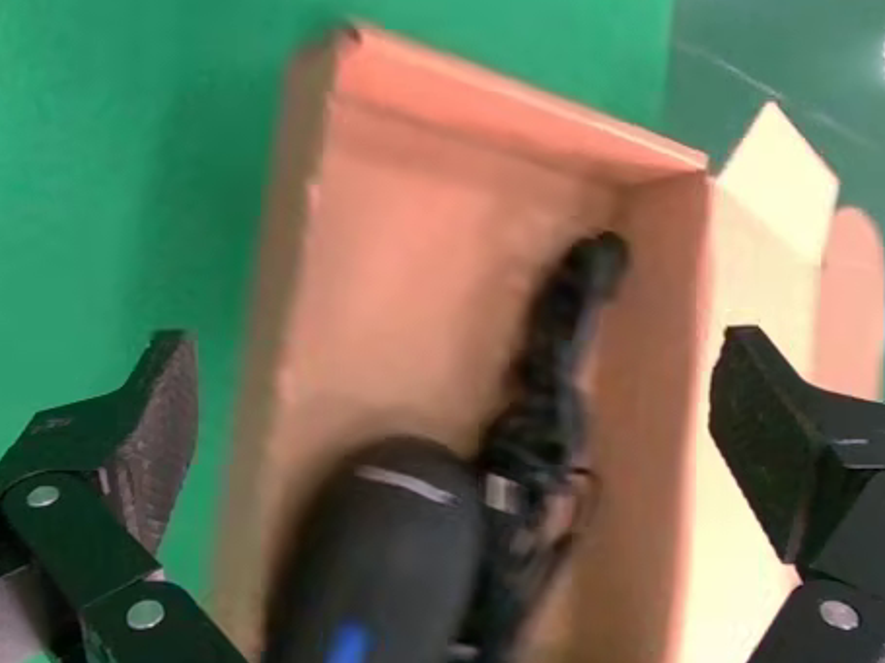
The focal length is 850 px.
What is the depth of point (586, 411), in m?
0.39
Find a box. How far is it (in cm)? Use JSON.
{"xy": [450, 172], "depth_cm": 34.9}
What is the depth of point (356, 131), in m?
0.33
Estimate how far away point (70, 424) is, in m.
0.12
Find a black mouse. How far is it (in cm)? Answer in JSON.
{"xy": [374, 586], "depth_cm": 28.5}
